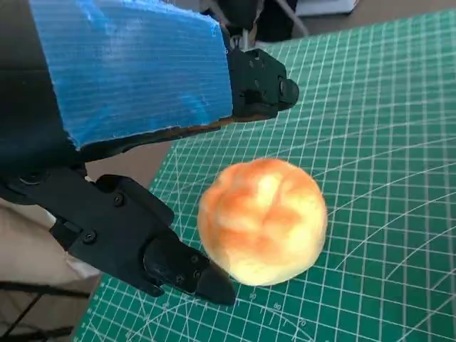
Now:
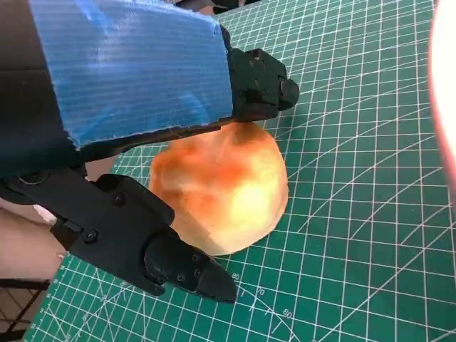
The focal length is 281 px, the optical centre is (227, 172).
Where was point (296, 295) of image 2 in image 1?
[336, 328]
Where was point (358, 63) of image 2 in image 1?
[388, 114]
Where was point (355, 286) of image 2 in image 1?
[391, 324]
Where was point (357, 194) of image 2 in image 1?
[391, 238]
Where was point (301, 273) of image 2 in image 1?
[339, 308]
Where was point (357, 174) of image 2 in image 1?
[390, 220]
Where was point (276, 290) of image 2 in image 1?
[317, 322]
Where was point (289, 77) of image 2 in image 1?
[323, 120]
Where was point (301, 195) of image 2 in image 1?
[338, 235]
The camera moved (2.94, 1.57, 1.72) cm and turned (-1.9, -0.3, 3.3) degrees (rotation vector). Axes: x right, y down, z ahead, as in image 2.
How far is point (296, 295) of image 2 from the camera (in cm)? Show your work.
Same point in image 1: (336, 328)
Lens distortion: small
With the camera's turn undone = (336, 328) rotated by (1.9, 0.3, -3.3) degrees = (344, 310)
Shift in x = 344 - 296 = 48 px
Pixels from centre = 344 - 227 = 117 px
Depth = (focal length * move right - pixels from centre * move ahead) / shift = (281 * 2.94 - 117 * 1.72) / 48 = (826.14 - 201.24) / 48 = 624.9 / 48 = 13.0 cm
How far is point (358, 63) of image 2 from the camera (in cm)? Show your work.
Same point in image 1: (388, 114)
Lens distortion: small
With the camera's turn undone = (388, 114) rotated by (1.9, 0.3, -3.3) degrees = (387, 95)
Shift in y = 95 - 63 = 32 px
Pixels from centre = 95 - 172 = -77 px
Depth = (focal length * move down - pixels from centre * move ahead) / shift = (281 * 1.57 - (-77) * 1.72) / 32 = (441.17 - (-132.44)) / 32 = 573.61 / 32 = 17.9 cm
